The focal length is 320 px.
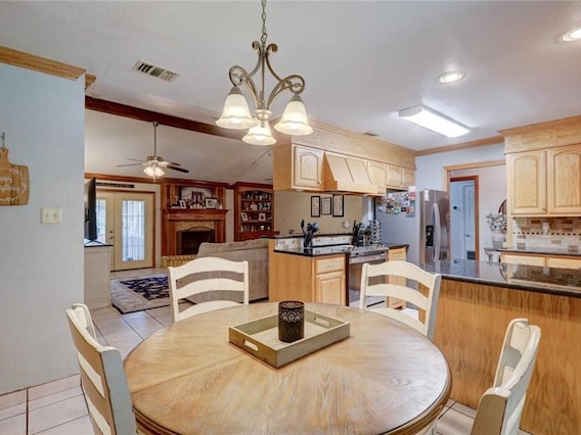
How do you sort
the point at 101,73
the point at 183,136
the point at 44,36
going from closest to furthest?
the point at 44,36 < the point at 101,73 < the point at 183,136

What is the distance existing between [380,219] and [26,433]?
4.53 metres

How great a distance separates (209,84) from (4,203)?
66.2 inches

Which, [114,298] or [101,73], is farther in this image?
[114,298]

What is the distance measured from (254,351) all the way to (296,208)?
695 cm

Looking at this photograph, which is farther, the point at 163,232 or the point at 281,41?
the point at 163,232

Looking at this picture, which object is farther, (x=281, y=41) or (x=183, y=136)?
(x=183, y=136)

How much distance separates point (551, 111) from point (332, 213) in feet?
11.1

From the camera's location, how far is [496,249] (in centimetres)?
431

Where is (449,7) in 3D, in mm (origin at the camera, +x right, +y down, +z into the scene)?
(820, -1084, 1624)

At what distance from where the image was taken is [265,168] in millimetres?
8264

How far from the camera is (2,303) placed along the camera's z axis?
2193mm

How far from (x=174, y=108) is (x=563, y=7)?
3.34 metres

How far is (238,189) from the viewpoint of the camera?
9015 mm

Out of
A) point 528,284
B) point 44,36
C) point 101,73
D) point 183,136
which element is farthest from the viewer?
point 183,136

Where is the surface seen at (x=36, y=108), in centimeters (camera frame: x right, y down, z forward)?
(-181, -78, 231)

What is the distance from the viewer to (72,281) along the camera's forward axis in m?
2.44

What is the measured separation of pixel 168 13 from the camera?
5.69 feet

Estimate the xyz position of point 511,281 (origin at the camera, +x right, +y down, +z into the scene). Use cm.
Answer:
(124, 36, 176)

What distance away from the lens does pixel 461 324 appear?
2.03 meters

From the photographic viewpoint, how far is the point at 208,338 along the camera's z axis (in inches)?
49.7

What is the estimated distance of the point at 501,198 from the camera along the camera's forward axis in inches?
227

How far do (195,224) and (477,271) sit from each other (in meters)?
7.40
